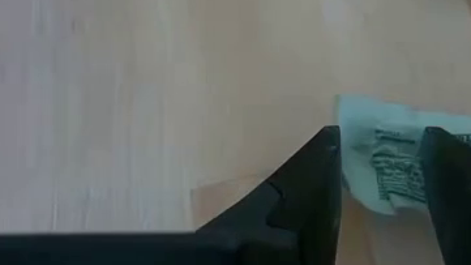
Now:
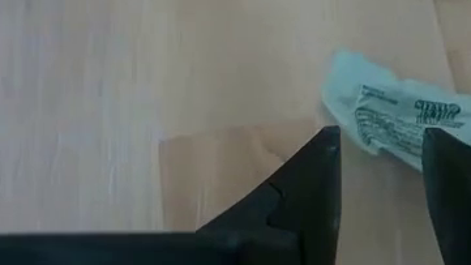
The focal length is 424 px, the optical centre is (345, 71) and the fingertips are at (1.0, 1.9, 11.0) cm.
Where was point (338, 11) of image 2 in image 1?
[368, 36]
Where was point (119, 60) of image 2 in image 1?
[145, 105]
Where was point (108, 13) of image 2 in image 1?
[132, 57]
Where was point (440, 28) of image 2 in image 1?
out of view
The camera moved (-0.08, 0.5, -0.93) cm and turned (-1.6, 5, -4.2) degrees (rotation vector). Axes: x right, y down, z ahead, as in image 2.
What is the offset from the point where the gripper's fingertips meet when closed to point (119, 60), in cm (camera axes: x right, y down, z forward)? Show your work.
Same point in image 1: (145, 105)
Lens distortion: small
Without the rotation = (145, 105) rotated by (1.6, -5, 4.2) degrees = (96, 78)
Parallax in x = 96 - 119 = -23 px
Pixels from centre = 96 - 345 = -249 px
Depth = (focal length * move right - pixels from centre * move ahead) / parallax = (424 * (-0.08) - (-249) * (-0.93)) / (-23) = (-33.92 - 231.57) / (-23) = -265.49 / (-23) = 11.5 cm
Right of the camera = (x - centre x) * depth / focal length = (119 - 345) * 11.5 / 424 = -6.1 cm
Down from the camera = (y - centre y) * depth / focal length = (60 - 71) * 11.5 / 424 = -0.3 cm
Offset = (right, down, depth) - fingertips = (-6.1, -0.3, 11.5) - (1.0, 1.9, 11.0) = (-7.1, -2.2, 0.5) cm
Would the fingertips close on that exact spot? no
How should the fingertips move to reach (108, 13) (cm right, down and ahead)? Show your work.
Same point in image 1: (132, 57)
Lens distortion: small
Without the rotation = (132, 57) rotated by (1.6, -5, 4.2) degrees = (85, 26)
Parallax in x = 85 - 108 = -23 px
Pixels from centre = 85 - 345 = -260 px
Depth = (focal length * move right - pixels from centre * move ahead) / parallax = (424 * (-0.08) - (-260) * (-0.93)) / (-23) = (-33.92 - 241.8) / (-23) = -275.72 / (-23) = 12.0 cm
Right of the camera = (x - centre x) * depth / focal length = (108 - 345) * 12.0 / 424 = -6.7 cm
Down from the camera = (y - centre y) * depth / focal length = (13 - 71) * 12.0 / 424 = -1.6 cm
Offset = (right, down, depth) - fingertips = (-6.7, -1.6, 12.0) - (1.0, 1.9, 11.0) = (-7.7, -3.5, 1.0) cm
Would the fingertips close on that exact spot? no
